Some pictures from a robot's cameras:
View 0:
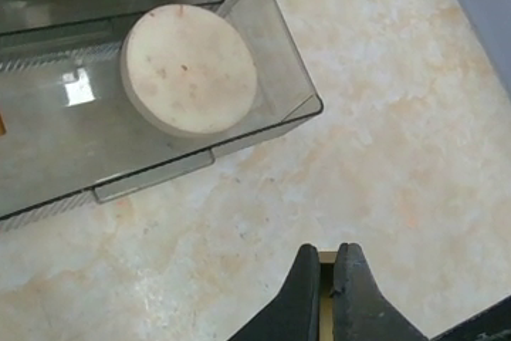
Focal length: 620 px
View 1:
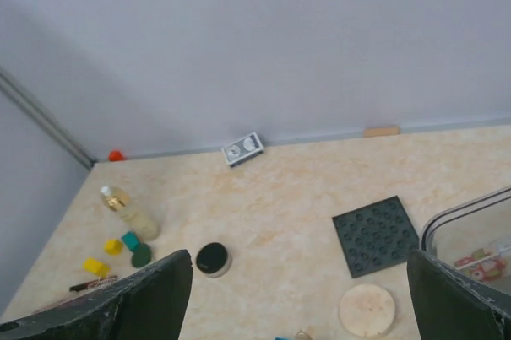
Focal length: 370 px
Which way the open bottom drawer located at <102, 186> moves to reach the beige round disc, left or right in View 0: right.
